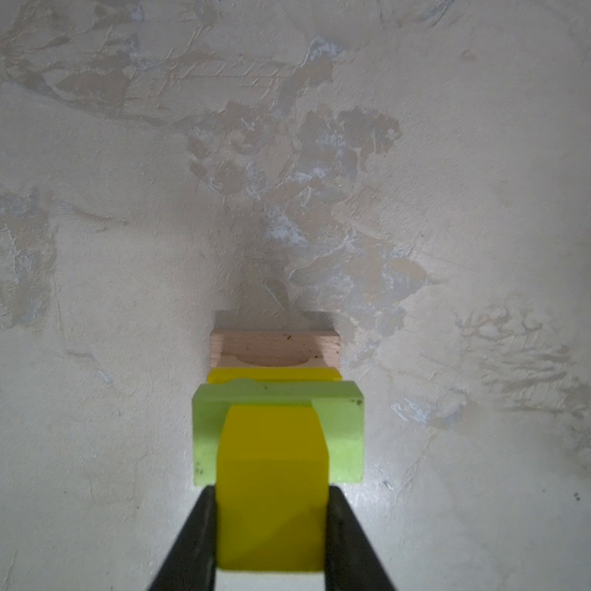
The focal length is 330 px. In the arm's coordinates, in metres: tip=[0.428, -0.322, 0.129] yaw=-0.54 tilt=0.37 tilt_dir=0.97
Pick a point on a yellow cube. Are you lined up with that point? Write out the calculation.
Yellow cube: pixel (271, 449)
Where the gripper would land: (269, 476)
Gap right in the image ≈ 0.001 m
Gap up in the image ≈ 0.012 m
Image right, in the arm's axes = (cos(yaw), sin(yaw)) = (cos(-0.54), sin(-0.54)) = (0.858, -0.514)
Image up, in the arm's axes = (-sin(yaw), cos(yaw)) = (0.514, 0.858)
Move = gap right × image right + gap up × image up = 0.001 × (0.858, -0.514) + 0.012 × (0.514, 0.858) = (0.007, 0.010) m
Target = tip + move = (0.428, -0.322) + (0.007, 0.010) = (0.435, -0.312) m
Distance to move = √(0.007² + 0.010²) = 0.012 m
Lined up (within 0.02 m)? 0.012 < 0.02, so yes
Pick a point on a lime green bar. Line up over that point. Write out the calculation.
Lime green bar: pixel (346, 435)
Where the gripper would land: (269, 476)
Gap right in the image ≈ 0.028 m
Gap up in the image ≈ 0.000 m
Image right, in the arm's axes = (cos(yaw), sin(yaw)) = (cos(-0.54), sin(-0.54)) = (0.858, -0.514)
Image up, in the arm's axes = (-sin(yaw), cos(yaw)) = (0.514, 0.858)
Move = gap right × image right + gap up × image up = 0.028 × (0.858, -0.514) + 0.000 × (0.514, 0.858) = (0.024, -0.014) m
Target = tip + move = (0.428, -0.322) + (0.024, -0.014) = (0.452, -0.336) m
Distance to move = √(0.024² + (-0.014)²) = 0.028 m
Already lined up (within 0.02 m)? 0.028 ≥ 0.02, so no
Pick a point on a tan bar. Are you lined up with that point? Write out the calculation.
Tan bar: pixel (273, 347)
Where the gripper would land: (269, 476)
Gap right in the image ≈ 0.005 m
Gap up in the image ≈ 0.009 m
Image right, in the arm's axes = (cos(yaw), sin(yaw)) = (cos(-0.54), sin(-0.54)) = (0.858, -0.514)
Image up, in the arm's axes = (-sin(yaw), cos(yaw)) = (0.514, 0.858)
Move = gap right × image right + gap up × image up = 0.005 × (0.858, -0.514) + 0.009 × (0.514, 0.858) = (0.009, 0.005) m
Target = tip + move = (0.428, -0.322) + (0.009, 0.005) = (0.437, -0.317) m
Distance to move = √(0.009² + 0.005²) = 0.010 m
Lined up (within 0.02 m)? 0.010 < 0.02, so yes
